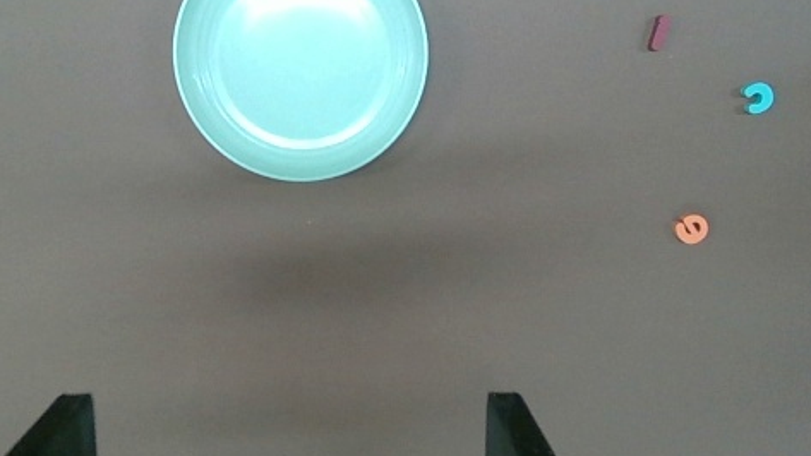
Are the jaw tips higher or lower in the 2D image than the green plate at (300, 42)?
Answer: Lower.
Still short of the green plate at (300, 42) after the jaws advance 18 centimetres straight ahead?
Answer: Yes.
